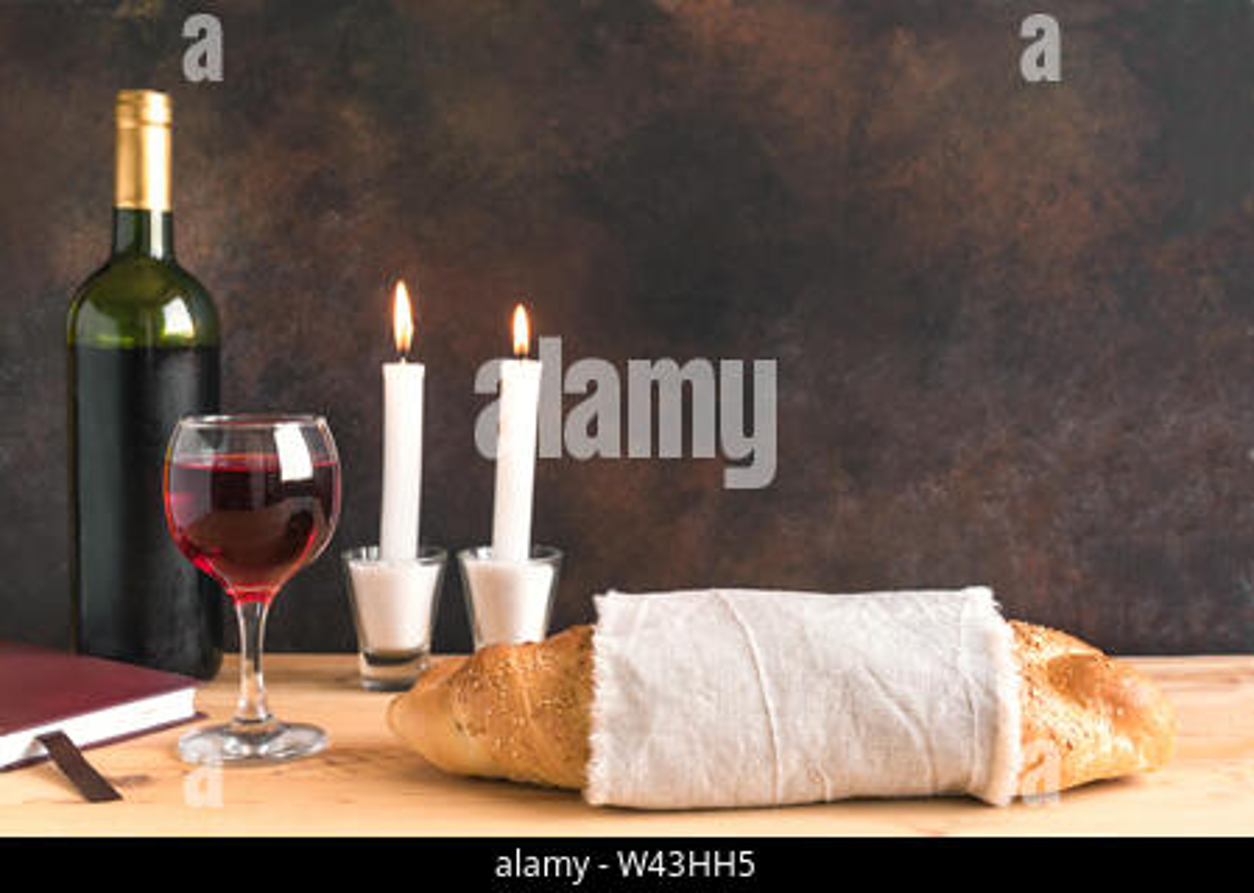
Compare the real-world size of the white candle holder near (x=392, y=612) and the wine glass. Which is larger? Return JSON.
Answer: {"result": "wine glass"}
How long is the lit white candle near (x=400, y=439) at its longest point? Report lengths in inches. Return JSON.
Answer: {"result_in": 6}
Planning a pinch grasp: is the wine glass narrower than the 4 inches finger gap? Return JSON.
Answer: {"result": true}
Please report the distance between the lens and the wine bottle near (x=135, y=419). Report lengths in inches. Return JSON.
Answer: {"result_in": 40}
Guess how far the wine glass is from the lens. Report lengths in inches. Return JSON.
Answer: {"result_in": 35}
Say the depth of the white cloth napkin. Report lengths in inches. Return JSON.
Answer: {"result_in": 33}
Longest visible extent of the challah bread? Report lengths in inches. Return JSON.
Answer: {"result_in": 13}
